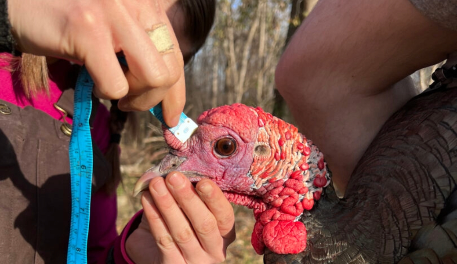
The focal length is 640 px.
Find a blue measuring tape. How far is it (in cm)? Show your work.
Position in the image: (87, 163)
Endpoints: (67, 262), (125, 60)
Span in pixels = √((125 − 67)² + (262 − 60)²) = 210 px
Real span ≈ 14.5 cm
Distance = focal length × real span ÷ span in pixels = 640 × 14.5 ÷ 210 = 44.2 cm
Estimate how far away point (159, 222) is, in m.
0.462
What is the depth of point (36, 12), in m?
0.370
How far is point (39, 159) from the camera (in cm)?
53.7
